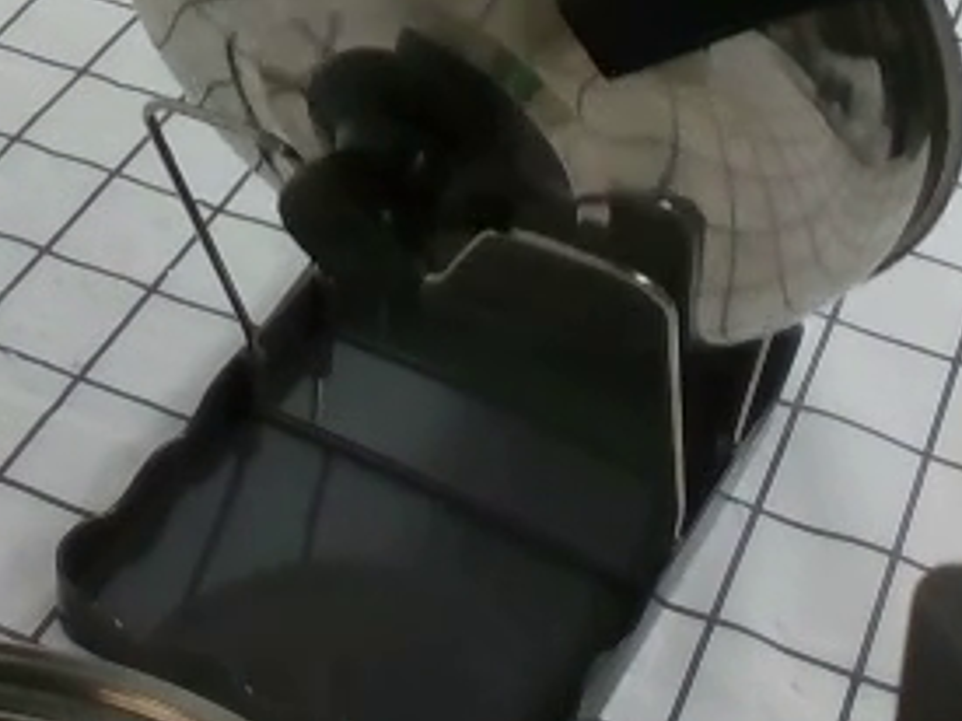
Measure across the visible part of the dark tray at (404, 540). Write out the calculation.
Real size ≈ 14.7 cm
Edges: (225, 370), (644, 603)
Size in the image = √((644 − 225)² + (603 − 370)²) = 479 px
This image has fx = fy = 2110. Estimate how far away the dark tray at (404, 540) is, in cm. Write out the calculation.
Distance = focal length × real size / size in the image = 2110 × 14.7 / 479 = 64.8 cm
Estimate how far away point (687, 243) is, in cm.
46.9
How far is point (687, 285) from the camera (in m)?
0.481
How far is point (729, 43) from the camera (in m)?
0.421
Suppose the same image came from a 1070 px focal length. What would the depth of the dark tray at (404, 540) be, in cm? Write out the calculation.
Distance = focal length × real size / size in the image = 1070 × 14.7 / 479 = 32.8 cm
